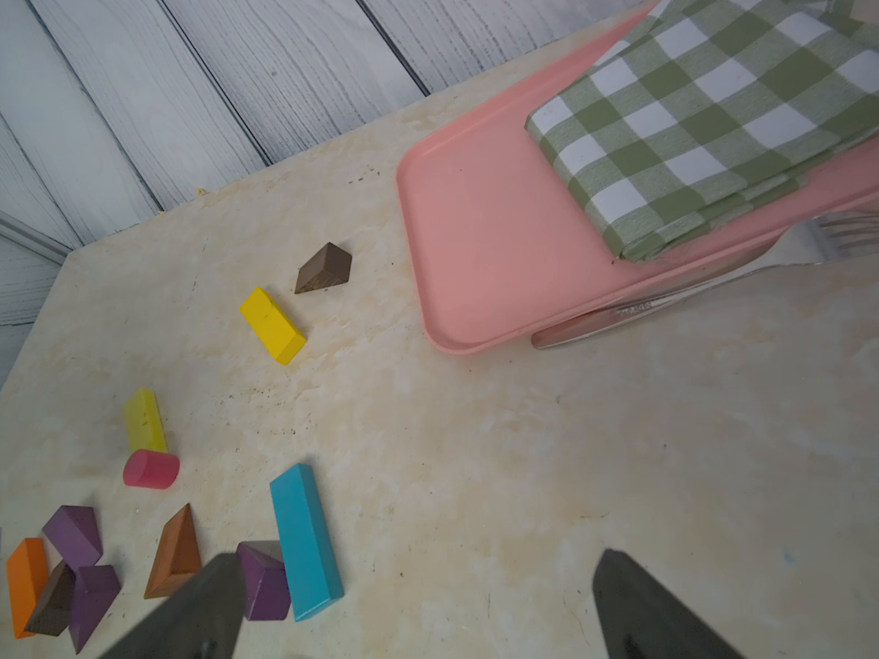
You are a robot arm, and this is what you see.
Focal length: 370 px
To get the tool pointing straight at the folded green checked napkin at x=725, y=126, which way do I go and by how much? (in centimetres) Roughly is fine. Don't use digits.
eighteen centimetres to the right / ten centimetres up
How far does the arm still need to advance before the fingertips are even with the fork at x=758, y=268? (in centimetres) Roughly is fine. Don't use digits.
fourteen centimetres
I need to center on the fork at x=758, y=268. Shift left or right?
right
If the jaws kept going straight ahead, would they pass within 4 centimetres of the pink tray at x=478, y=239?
no
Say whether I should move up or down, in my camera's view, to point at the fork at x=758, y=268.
up
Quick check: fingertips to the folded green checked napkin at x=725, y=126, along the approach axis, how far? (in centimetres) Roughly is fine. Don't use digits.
twenty centimetres
